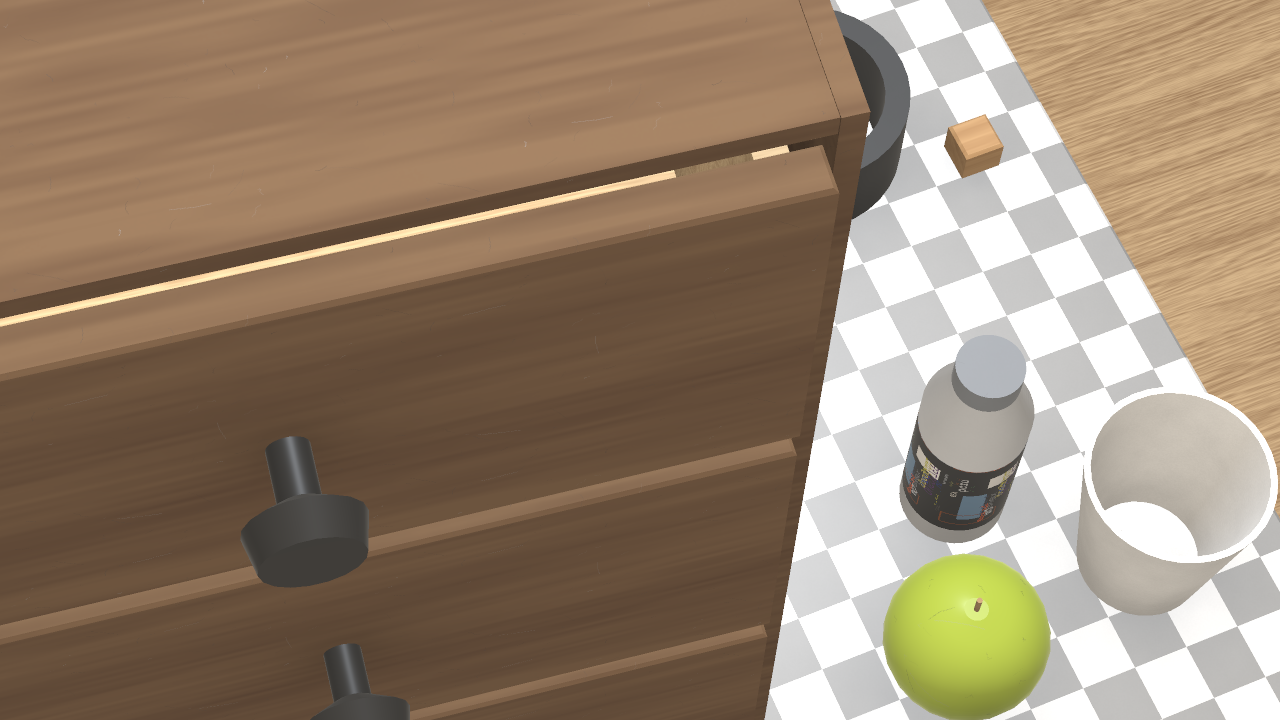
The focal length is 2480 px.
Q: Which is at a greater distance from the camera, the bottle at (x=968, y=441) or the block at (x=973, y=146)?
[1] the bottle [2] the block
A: 2
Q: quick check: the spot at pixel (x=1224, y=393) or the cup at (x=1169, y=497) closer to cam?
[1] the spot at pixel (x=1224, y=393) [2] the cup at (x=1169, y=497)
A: 2
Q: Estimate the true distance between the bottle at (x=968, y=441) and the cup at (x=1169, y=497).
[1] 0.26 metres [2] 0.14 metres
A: 2
